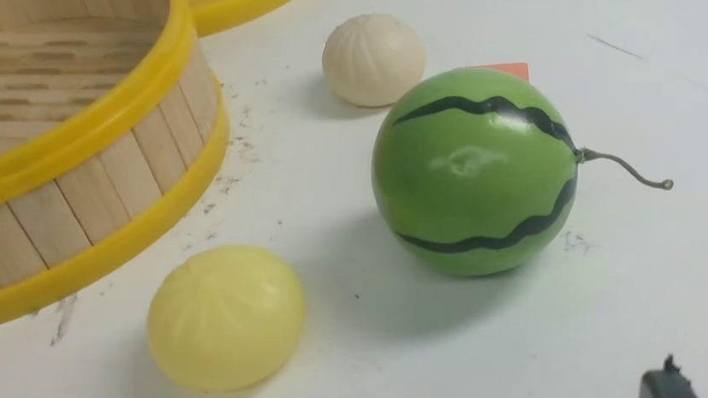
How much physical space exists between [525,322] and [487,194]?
0.186ft

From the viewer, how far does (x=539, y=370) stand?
0.858 ft

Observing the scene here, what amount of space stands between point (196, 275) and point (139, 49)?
19.1 centimetres

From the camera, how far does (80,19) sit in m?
0.461

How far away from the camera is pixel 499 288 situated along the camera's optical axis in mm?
293

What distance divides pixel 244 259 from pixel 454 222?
76 mm

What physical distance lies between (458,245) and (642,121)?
5.72 inches

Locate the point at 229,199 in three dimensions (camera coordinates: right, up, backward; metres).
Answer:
(-0.057, 0.000, -0.370)

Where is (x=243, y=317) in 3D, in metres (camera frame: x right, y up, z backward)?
(-0.037, -0.040, -0.265)

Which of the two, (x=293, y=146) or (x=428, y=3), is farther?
(x=428, y=3)

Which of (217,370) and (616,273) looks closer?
(217,370)

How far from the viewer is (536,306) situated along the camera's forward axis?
283 millimetres

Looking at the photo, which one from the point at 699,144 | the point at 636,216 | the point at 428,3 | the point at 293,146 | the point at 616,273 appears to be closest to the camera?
the point at 616,273

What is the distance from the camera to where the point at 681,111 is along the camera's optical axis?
0.357 metres

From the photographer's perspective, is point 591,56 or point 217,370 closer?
point 217,370

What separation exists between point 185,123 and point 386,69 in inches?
3.89

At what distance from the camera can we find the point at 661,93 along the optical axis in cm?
37.1

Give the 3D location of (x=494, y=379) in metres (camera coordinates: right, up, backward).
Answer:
(0.048, -0.063, -0.262)

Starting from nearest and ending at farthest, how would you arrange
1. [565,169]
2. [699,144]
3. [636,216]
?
[565,169], [636,216], [699,144]

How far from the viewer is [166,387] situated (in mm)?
290

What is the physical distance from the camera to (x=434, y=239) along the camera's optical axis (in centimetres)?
26.6

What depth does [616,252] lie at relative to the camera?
29.6cm

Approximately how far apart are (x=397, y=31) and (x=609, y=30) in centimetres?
12.5
